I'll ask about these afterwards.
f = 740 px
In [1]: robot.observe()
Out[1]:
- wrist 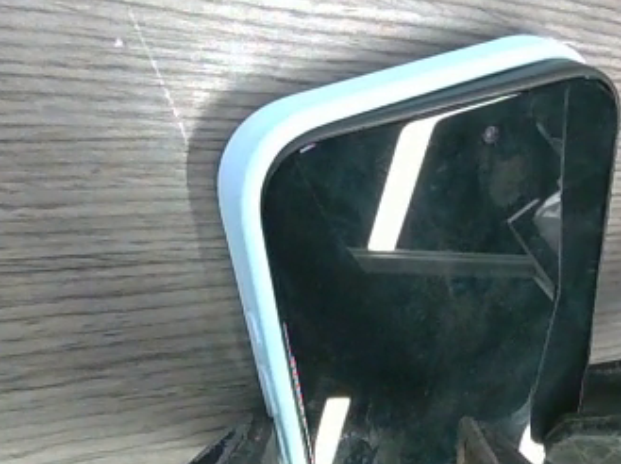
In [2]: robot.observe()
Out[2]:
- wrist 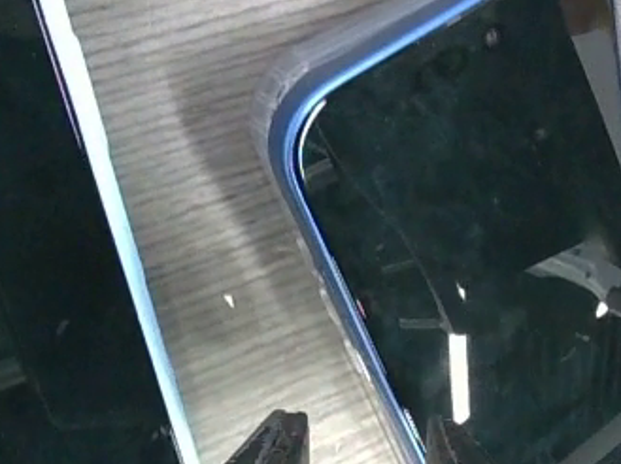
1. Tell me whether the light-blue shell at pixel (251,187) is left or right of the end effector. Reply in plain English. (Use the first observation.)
With respect to the fingers, the light-blue shell at pixel (251,187) is located on the left.
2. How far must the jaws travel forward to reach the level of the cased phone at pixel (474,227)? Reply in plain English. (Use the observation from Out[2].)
The forward distance from the fingertips along the gripper's axis to the cased phone at pixel (474,227) is 27 mm.
